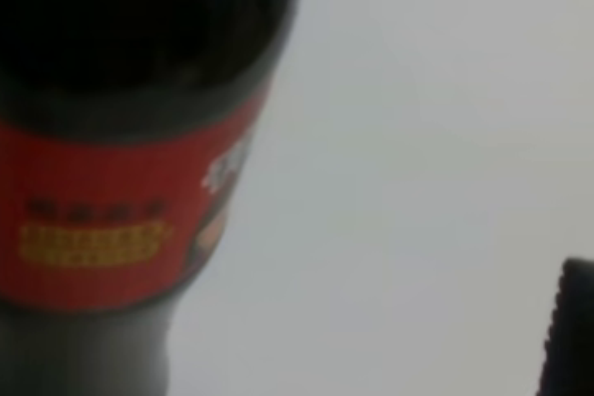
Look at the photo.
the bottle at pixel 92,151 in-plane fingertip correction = Left 1.7 cm and up 1.3 cm.
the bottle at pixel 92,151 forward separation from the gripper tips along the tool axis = 2.7 cm.
